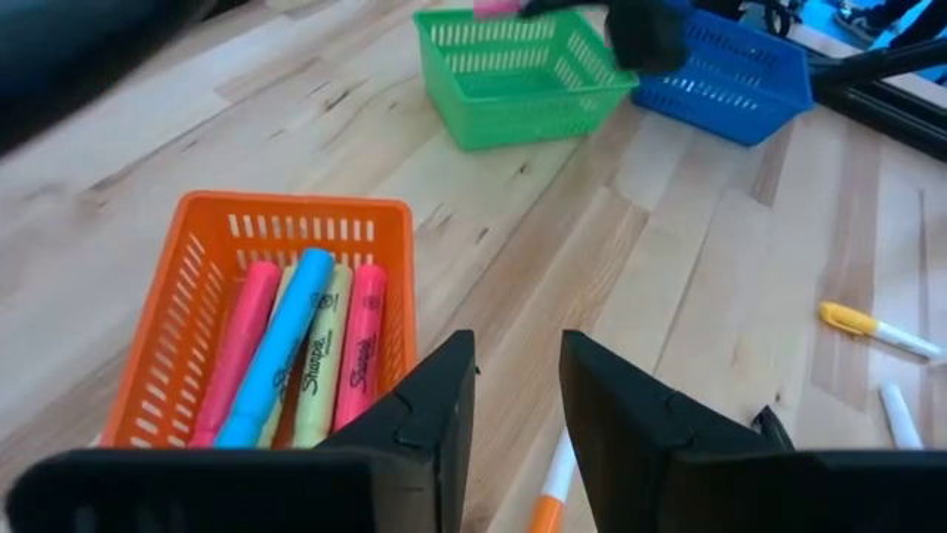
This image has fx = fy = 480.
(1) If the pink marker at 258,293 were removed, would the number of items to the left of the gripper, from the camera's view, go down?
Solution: Yes
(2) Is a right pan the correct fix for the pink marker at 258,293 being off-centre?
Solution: No
